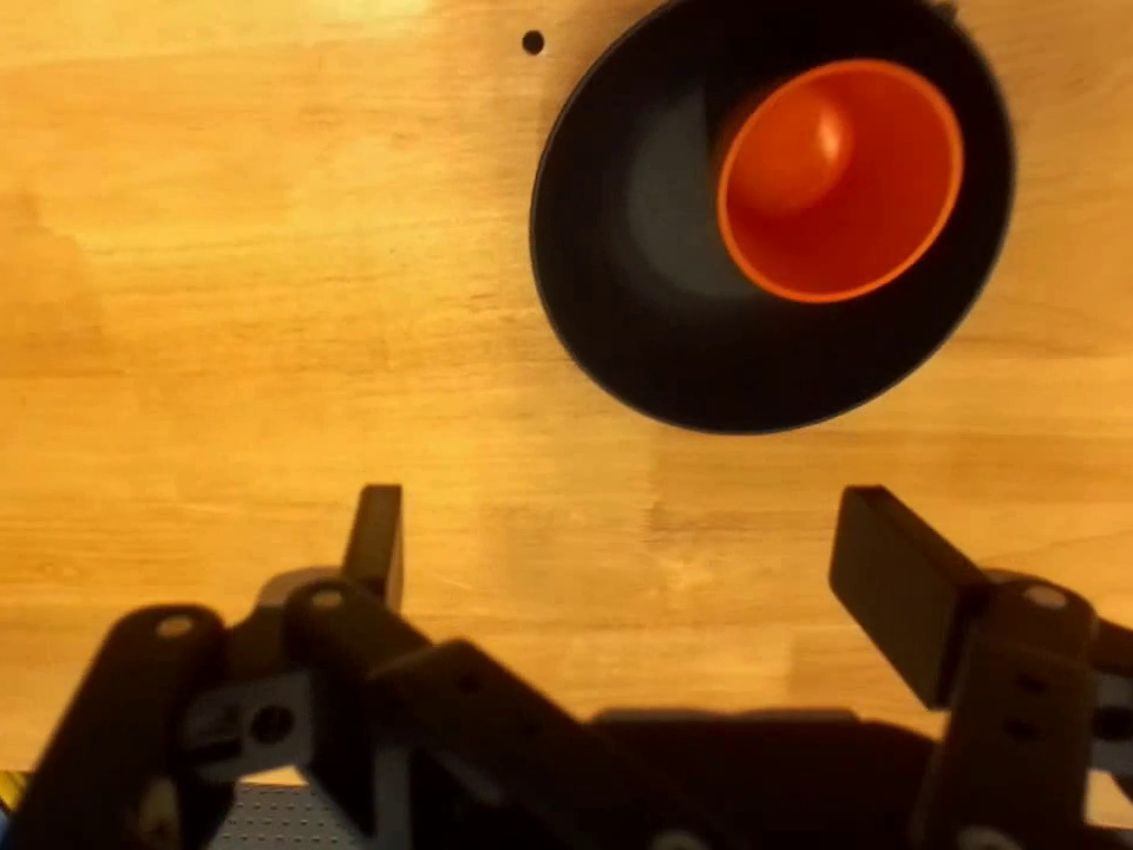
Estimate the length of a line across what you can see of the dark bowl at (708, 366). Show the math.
Real size ~ 17.0 cm
Edge pixels: (530, 217), (1010, 217)
Size in pixels = 1010 - 530 = 480 px
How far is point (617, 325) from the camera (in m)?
0.385
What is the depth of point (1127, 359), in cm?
39.4
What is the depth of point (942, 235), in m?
0.328
